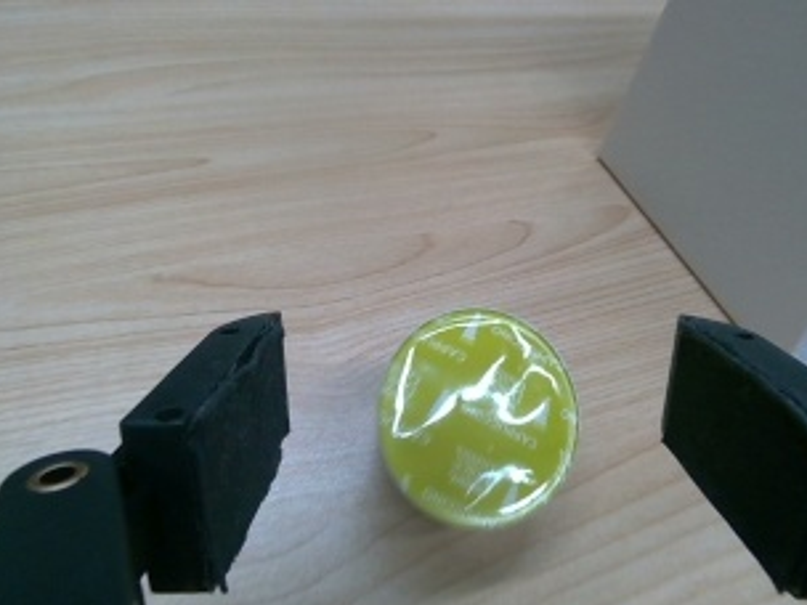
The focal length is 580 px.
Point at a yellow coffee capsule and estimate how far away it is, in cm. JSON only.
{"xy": [479, 417], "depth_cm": 13.6}
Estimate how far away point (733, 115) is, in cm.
19.7
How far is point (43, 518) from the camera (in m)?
0.06
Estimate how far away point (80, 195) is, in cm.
20.6
